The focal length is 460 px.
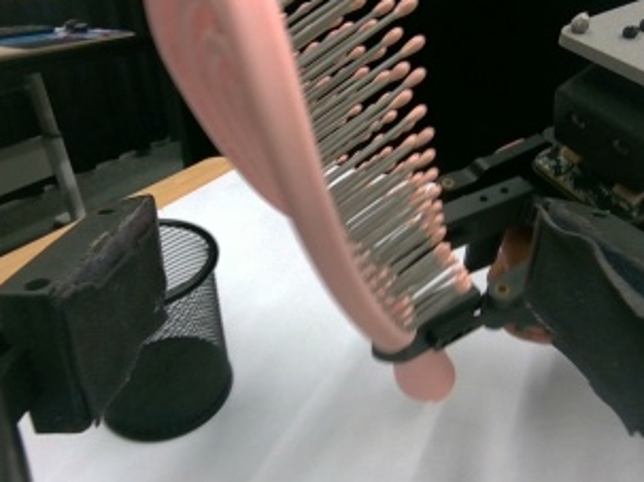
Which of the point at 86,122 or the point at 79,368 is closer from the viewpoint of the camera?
the point at 79,368

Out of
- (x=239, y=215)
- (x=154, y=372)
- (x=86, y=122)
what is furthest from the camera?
(x=86, y=122)

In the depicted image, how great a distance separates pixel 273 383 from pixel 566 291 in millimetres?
239

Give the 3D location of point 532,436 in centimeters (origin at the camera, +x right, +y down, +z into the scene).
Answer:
(11.8, 11.0, 26.0)

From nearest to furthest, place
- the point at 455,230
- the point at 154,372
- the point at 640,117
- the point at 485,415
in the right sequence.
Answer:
1. the point at 640,117
2. the point at 455,230
3. the point at 154,372
4. the point at 485,415

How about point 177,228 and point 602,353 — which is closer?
point 602,353

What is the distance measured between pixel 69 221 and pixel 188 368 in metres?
1.867

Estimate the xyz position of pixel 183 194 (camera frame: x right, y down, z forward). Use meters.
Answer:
(-0.176, -0.059, 0.584)

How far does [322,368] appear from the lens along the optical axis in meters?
0.307

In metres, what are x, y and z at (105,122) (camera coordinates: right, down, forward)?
(-1.079, -0.592, 2.267)

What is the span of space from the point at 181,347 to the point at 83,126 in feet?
7.534

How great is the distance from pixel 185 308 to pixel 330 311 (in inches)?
5.83

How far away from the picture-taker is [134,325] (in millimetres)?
88

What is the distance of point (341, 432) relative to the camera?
26.5 cm

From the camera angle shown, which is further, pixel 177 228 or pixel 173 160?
pixel 173 160

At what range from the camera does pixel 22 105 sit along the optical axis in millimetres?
1848

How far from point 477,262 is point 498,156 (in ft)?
0.164

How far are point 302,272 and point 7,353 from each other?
1.106 ft

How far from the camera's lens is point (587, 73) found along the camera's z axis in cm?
16.4

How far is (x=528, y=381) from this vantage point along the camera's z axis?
29.5 centimetres

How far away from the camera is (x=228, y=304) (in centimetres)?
36.9

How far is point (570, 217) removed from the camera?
8.7cm

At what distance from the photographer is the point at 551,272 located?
8.9cm
